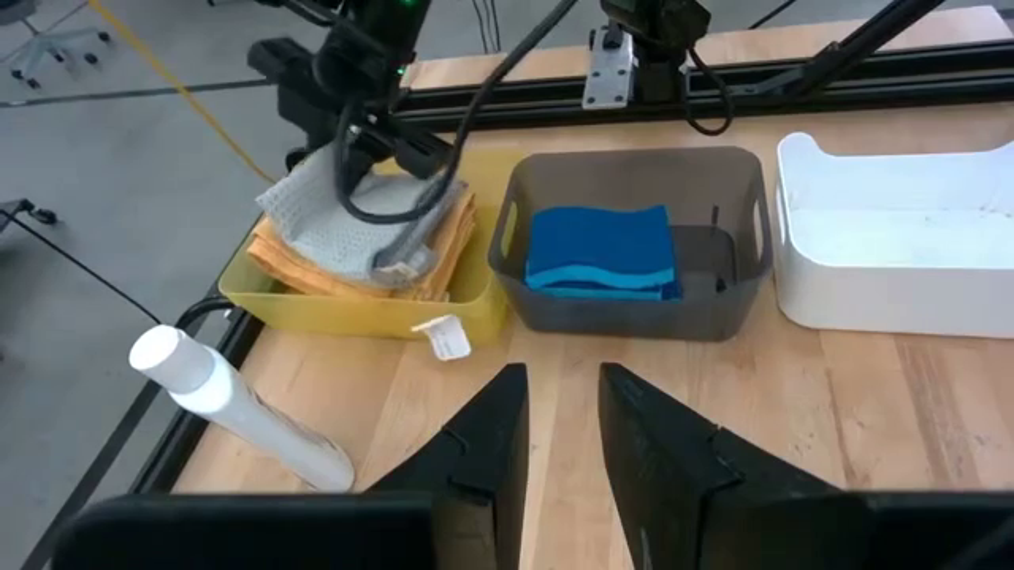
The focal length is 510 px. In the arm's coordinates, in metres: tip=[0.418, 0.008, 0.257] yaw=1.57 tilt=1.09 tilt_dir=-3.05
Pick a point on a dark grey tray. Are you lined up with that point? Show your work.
Dark grey tray: pixel (629, 298)
Where the gripper would land if lowered straight down: below the image
Error right in the image ≈ 0.039 m
Error up in the image ≈ 0.182 m
Image right, in the arm's axes = (cos(yaw), sin(yaw)) = (cos(1.57), sin(1.57)) = (0.001, 1.000)
Image up, in the arm's axes = (-sin(yaw), cos(yaw)) = (-1.000, 0.001)
Move = error right × image right + error up × image up = 0.039 × (0.001, 1.000) + 0.182 × (-1.000, 0.001) = (-0.182, 0.039) m
Target = tip + move = (0.418, 0.008) + (-0.182, 0.039) = (0.236, 0.047) m
Distance to move = √((-0.182)² + 0.039²) = 0.186 m
Lined up (within 0.02 m)? 0.186 ≥ 0.02, so no
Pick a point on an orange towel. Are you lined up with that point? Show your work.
Orange towel: pixel (322, 282)
Where the gripper would land if lowered straight down: below the image
Error right in the image ≈ -0.216 m
Error up in the image ≈ 0.245 m
Image right, in the arm's axes = (cos(yaw), sin(yaw)) = (cos(1.57), sin(1.57)) = (0.001, 1.000)
Image up, in the arm's axes = (-sin(yaw), cos(yaw)) = (-1.000, 0.001)
Move = error right × image right + error up × image up = -0.216 × (0.001, 1.000) + 0.245 × (-1.000, 0.001) = (-0.245, -0.216) m
Target = tip + move = (0.418, 0.008) + (-0.245, -0.216) = (0.173, -0.208) m
Distance to move = √((-0.245)² + (-0.216)²) = 0.327 m
Lined up (within 0.02 m)? 0.327 ≥ 0.02, so no
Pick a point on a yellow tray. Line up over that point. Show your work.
Yellow tray: pixel (363, 301)
Where the gripper would land if lowered straight down: below the image
Error right in the image ≈ -0.168 m
Error up in the image ≈ 0.210 m
Image right, in the arm's axes = (cos(yaw), sin(yaw)) = (cos(1.57), sin(1.57)) = (0.001, 1.000)
Image up, in the arm's axes = (-sin(yaw), cos(yaw)) = (-1.000, 0.001)
Move = error right × image right + error up × image up = -0.168 × (0.001, 1.000) + 0.210 × (-1.000, 0.001) = (-0.210, -0.168) m
Target = tip + move = (0.418, 0.008) + (-0.210, -0.168) = (0.208, -0.160) m
Distance to move = √((-0.210)² + (-0.168)²) = 0.269 m
Lined up before moving (within 0.02 m)? 0.269 ≥ 0.02, so no
